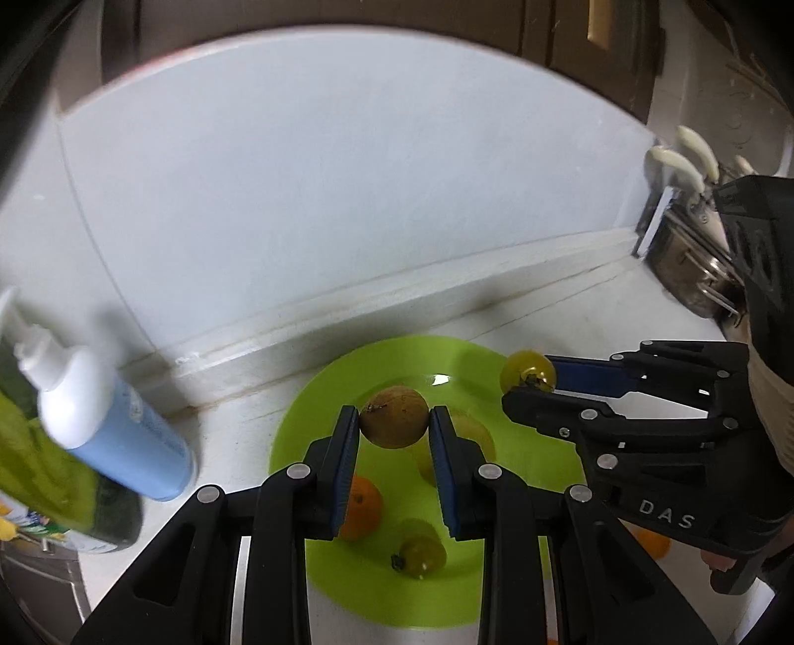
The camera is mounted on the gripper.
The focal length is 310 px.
6.2 centimetres of clearance, enough for the small brown fruit at (392, 419)? (Y/N)
Answer: Y
How far do you reckon the lime-green plate at (453, 372) is from the small brown fruit at (392, 419) (centimetres)? No need to be exact. Spell it out.
Answer: Fourteen centimetres
which one is more distant the lime-green plate or the small brown fruit at (392, 419)
Answer: The lime-green plate
